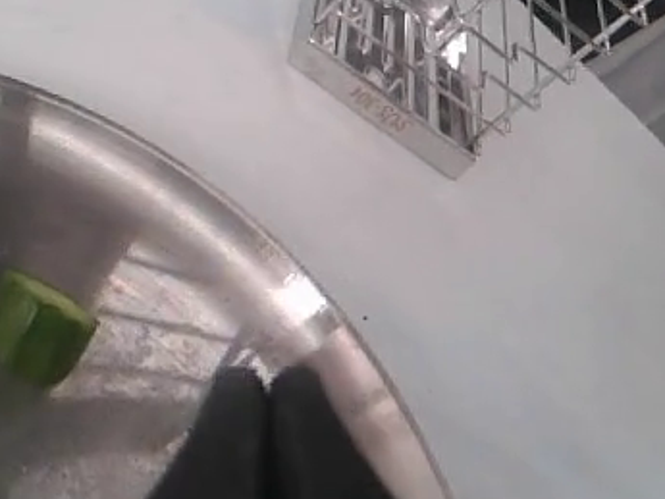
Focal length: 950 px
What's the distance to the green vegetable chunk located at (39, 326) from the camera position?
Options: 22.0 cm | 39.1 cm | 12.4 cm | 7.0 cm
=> 22.0 cm
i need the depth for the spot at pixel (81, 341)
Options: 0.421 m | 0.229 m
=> 0.229 m
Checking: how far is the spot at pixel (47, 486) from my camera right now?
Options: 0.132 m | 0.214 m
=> 0.214 m
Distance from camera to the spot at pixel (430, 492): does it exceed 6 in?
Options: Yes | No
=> Yes
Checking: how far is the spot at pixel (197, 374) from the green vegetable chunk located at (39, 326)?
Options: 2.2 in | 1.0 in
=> 2.2 in
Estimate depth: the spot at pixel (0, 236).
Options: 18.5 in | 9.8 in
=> 9.8 in
